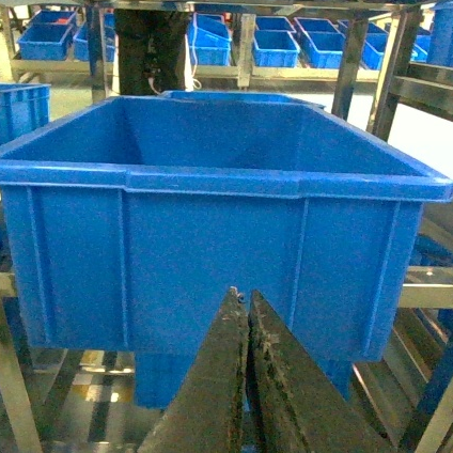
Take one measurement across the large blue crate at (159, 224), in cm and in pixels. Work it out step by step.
Real span ≈ 30.3 cm
Opposite edges: (7, 219), (415, 233)
Apparent span = √((415 − 7)² + (233 − 219)²) = 408 px
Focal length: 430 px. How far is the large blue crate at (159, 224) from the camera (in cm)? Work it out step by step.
Depth = focal length × real span / apparent span = 430 × 30.3 / 408 = 31.9 cm
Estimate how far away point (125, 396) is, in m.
1.129
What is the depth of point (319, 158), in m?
0.624
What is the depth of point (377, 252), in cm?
32.2
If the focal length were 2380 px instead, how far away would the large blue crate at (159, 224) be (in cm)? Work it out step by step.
Depth = focal length × real span / apparent span = 2380 × 30.3 / 408 = 176.8 cm
